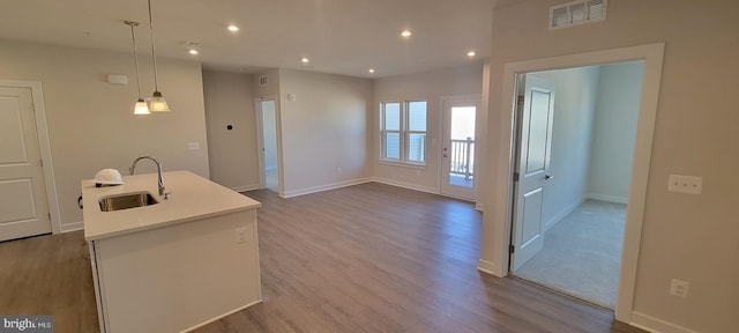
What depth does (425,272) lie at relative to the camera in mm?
3180

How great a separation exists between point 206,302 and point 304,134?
441 cm

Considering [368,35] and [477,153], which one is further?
[477,153]

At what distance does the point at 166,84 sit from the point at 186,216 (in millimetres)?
3709

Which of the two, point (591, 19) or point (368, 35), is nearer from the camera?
point (591, 19)

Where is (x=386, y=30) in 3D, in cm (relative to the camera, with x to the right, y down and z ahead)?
(19, -152, 350)

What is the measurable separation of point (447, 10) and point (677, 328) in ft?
9.96

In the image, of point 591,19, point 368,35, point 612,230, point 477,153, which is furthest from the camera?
point 477,153

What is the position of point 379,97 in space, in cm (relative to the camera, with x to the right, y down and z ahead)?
(24, -166, 756)

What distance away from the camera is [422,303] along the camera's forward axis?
2.63 meters

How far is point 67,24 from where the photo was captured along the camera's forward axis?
3.22m

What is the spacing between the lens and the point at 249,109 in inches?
267

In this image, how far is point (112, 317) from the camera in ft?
6.66

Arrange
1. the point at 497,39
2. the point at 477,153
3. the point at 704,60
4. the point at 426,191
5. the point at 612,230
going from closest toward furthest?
the point at 704,60 < the point at 497,39 < the point at 612,230 < the point at 477,153 < the point at 426,191

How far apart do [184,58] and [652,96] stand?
227 inches

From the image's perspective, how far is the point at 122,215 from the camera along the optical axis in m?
2.24

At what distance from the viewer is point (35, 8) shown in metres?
2.77

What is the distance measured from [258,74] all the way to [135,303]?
5.36 m

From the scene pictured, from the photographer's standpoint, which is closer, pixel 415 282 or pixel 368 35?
pixel 415 282

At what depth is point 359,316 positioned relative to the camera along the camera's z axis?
8.09 ft

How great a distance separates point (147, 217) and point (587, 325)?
10.8 ft

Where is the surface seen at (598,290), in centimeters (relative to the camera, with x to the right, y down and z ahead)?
(206, 112, 281)

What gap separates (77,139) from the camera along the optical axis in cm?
435
